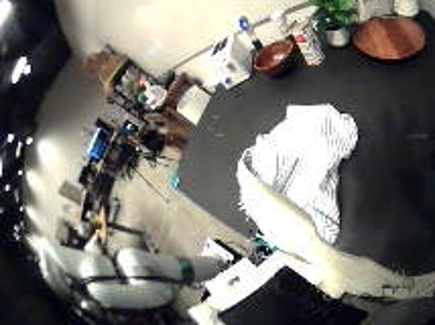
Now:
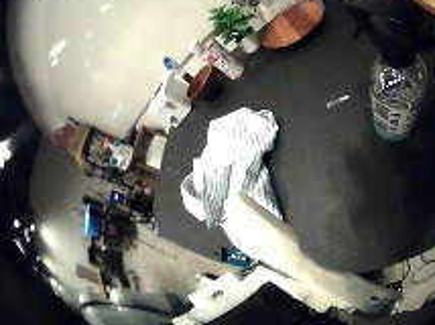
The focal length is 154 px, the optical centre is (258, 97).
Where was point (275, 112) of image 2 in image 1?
[357, 122]
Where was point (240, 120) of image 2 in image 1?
[328, 118]
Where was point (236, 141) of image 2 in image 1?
[320, 137]
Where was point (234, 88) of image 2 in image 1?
[308, 75]
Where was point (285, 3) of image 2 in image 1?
[380, 7]
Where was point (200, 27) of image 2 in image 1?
out of view
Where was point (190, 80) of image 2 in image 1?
[258, 48]
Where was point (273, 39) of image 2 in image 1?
[368, 44]
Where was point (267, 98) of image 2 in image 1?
[348, 103]
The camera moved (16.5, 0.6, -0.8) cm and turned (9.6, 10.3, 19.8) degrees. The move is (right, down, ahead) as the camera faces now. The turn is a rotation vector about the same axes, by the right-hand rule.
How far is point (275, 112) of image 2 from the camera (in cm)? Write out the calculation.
In image 1: (357, 122)
Lens distortion: too large to triangulate
Depth by eye ≈ 40.3 cm
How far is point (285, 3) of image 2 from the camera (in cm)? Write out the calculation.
In image 1: (380, 7)
Lens distortion: too large to triangulate
Depth by eye ≈ 68.8 cm
